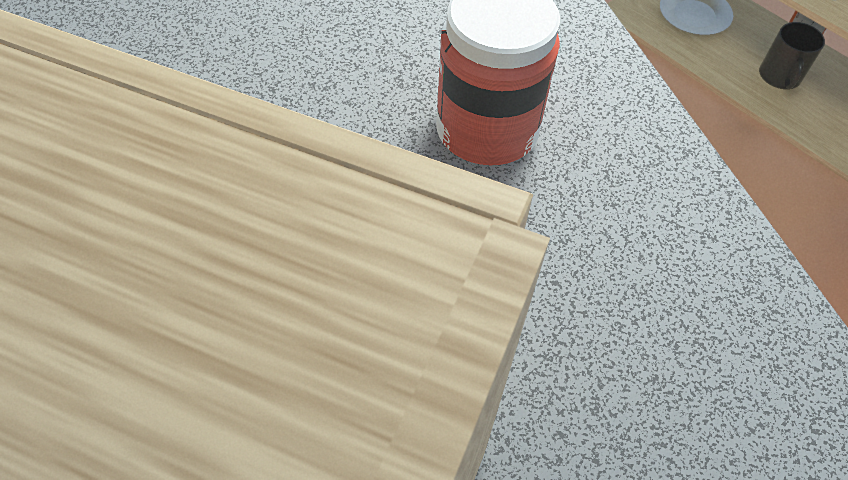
Distance of the jar located at (495, 77) from the lens?
1) 101.3 centimetres
2) 42.6 centimetres
3) 65.7 centimetres
4) 156.0 centimetres
2
Distance of point (555, 240) from the lens?
1) 23.4 centimetres
2) 46.7 centimetres
3) 11.7 centimetres
4) 5.8 centimetres
2
Distance of point (596, 17) from the lens?
1) 29.3 centimetres
2) 58.4 centimetres
3) 14.7 centimetres
2
Distance of point (98, 168) from the lens?
1) 48.5 centimetres
2) 22.8 centimetres
2
Distance of point (29, 384) from the lens?
1) 18.9 centimetres
2) 51.3 centimetres
3) 31.2 centimetres
1
Distance of point (355, 246) from the lens?
1) 21.5 centimetres
2) 86.0 centimetres
3) 43.0 centimetres
1
In this picture, how far from the camera is point (529, 59)?
1) 42.1 centimetres
2) 79.2 centimetres
3) 280.7 centimetres
4) 149.1 centimetres
1
